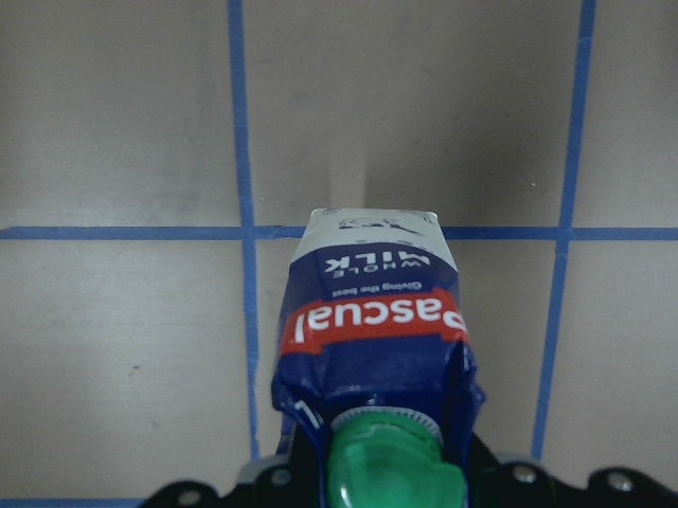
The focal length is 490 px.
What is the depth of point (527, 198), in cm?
36.3
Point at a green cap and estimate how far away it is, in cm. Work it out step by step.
Position in the image: (385, 465)
Endpoints: (328, 457), (441, 457)
Apparent size = 441 - 328 = 113 px
Actual size ≈ 2.8 cm
Depth = focal length * actual size / apparent size = 490 * 2.8 / 113 = 12.1 cm
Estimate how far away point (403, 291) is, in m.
0.155
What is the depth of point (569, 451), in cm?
42.0
